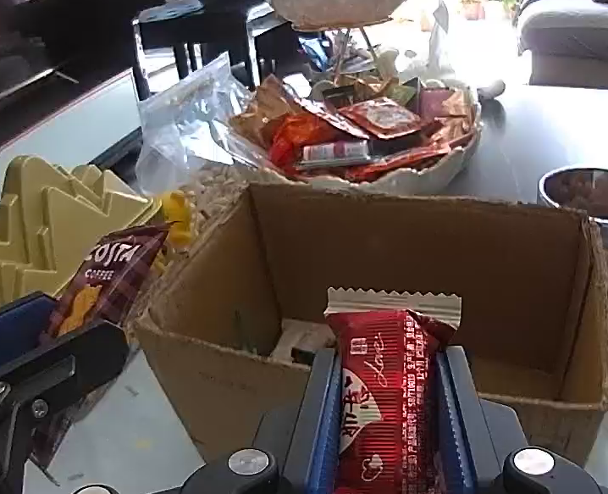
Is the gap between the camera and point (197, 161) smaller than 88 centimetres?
Yes
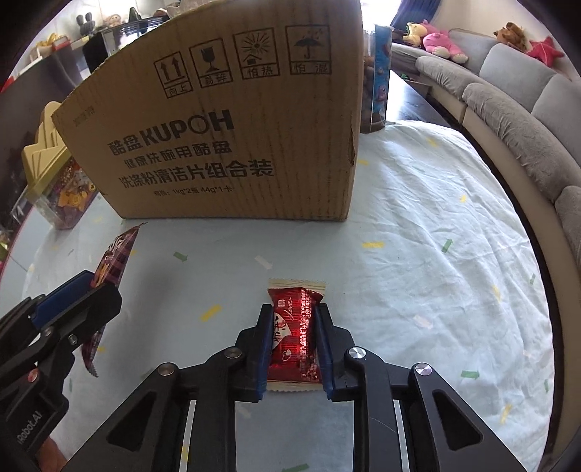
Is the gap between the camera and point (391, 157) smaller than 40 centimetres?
Yes
